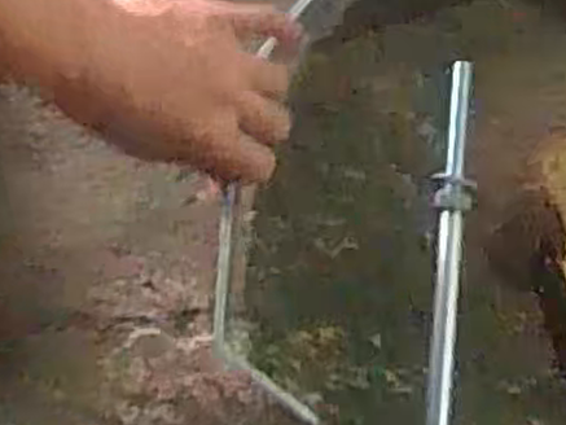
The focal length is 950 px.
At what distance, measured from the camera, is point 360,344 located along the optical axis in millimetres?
596

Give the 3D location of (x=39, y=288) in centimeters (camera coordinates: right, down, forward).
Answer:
(-15.3, 4.8, 62.2)

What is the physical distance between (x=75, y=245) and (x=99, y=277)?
26 millimetres

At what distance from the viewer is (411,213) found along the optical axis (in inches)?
24.08

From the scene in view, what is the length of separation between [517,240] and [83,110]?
0.886ft

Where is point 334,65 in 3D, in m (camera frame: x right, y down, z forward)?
(0.035, -0.098, 0.636)

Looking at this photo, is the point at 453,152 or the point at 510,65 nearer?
the point at 453,152

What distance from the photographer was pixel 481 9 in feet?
2.06

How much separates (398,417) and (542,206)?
15.8 cm

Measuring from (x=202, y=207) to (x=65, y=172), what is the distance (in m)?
0.09

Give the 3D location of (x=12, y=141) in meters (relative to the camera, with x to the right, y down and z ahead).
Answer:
(-0.174, -0.046, 0.632)

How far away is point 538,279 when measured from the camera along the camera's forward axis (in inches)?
22.75

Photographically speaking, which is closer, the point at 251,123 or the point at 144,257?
the point at 251,123

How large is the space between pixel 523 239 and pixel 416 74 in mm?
132

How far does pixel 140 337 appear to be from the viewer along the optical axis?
61.2cm

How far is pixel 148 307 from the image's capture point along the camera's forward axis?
617mm

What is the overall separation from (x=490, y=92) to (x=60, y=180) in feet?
0.94

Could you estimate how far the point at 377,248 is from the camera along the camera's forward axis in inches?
24.09

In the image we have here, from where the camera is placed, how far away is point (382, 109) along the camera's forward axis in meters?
0.63

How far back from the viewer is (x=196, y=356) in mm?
603

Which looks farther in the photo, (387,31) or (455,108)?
(387,31)
